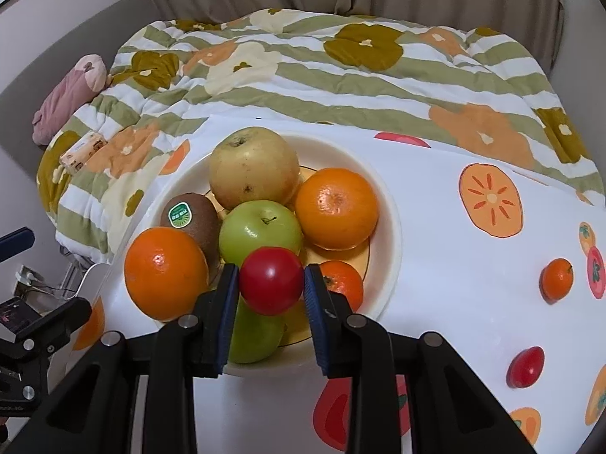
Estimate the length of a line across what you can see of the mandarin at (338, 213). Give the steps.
True size ~ 5.6 cm
Opposite edges: (321, 169), (352, 247)
Apparent size = sqrt((352 - 321)**2 + (247 - 169)**2) = 84 px
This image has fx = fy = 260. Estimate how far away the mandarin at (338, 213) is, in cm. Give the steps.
Depth = focal length * true size / apparent size = 260 * 5.6 / 84 = 17.3 cm
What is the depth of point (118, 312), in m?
0.200
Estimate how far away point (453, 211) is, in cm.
18.4
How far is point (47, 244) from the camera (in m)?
0.795
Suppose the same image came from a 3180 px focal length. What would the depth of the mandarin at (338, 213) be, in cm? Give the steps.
Depth = focal length * true size / apparent size = 3180 * 5.6 / 84 = 212.0 cm
